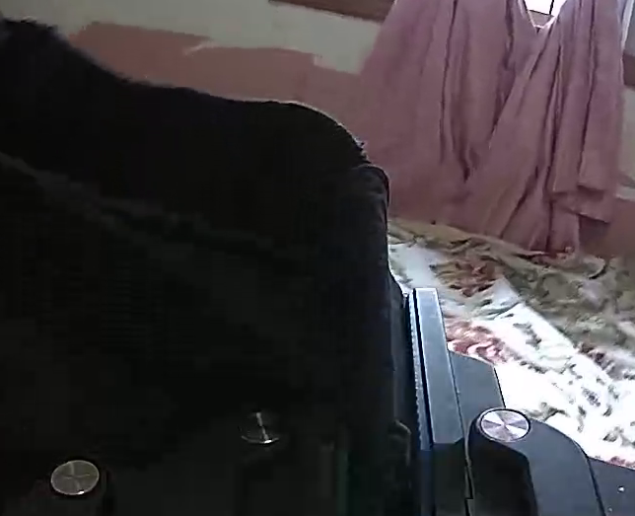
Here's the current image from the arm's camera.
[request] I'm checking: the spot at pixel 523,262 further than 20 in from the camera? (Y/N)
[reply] Y
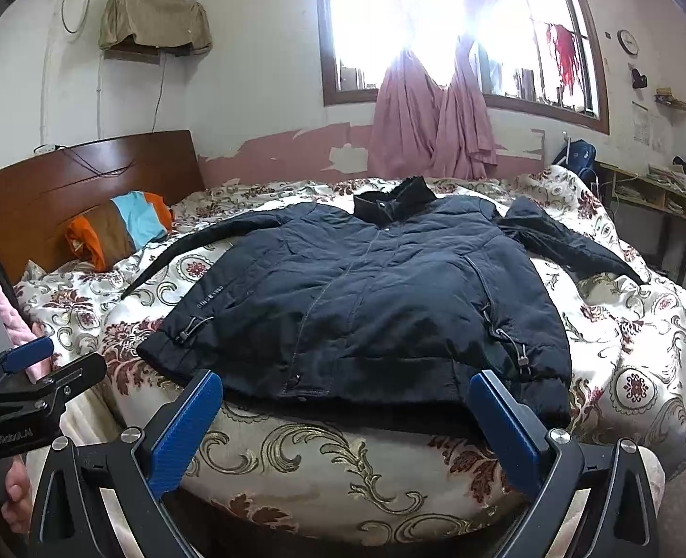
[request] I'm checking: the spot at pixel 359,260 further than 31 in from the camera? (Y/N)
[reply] N
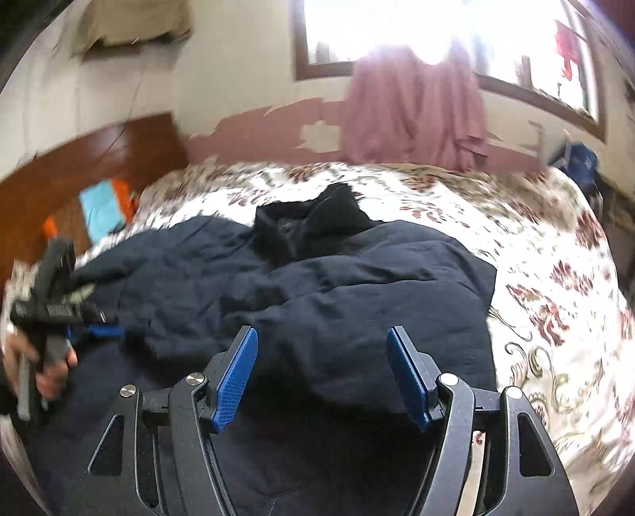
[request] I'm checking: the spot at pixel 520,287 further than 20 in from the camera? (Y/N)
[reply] N
